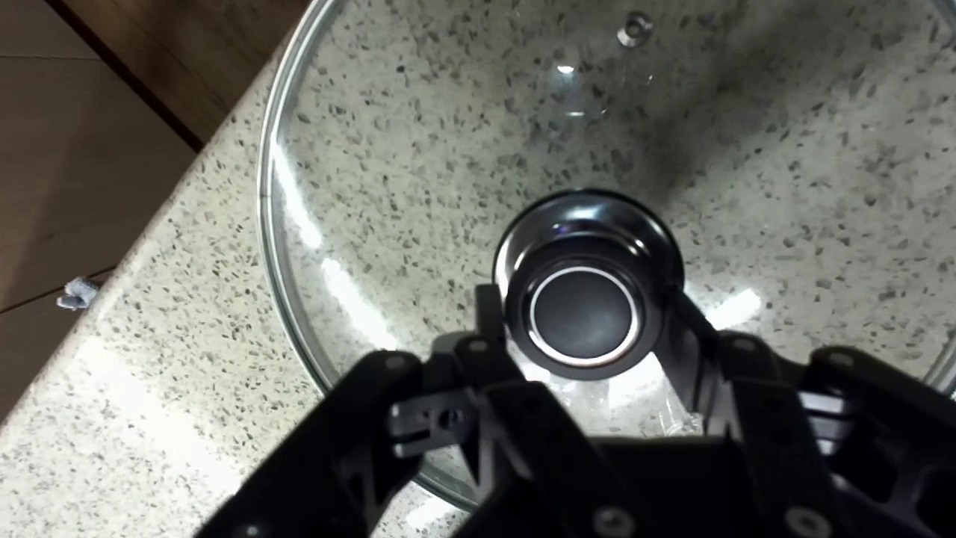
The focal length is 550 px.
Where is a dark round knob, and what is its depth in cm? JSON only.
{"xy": [585, 322], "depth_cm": 16.0}
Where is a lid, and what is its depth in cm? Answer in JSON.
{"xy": [755, 114], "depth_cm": 18.2}
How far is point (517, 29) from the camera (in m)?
0.189
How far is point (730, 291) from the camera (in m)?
0.203
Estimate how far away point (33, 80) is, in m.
0.907
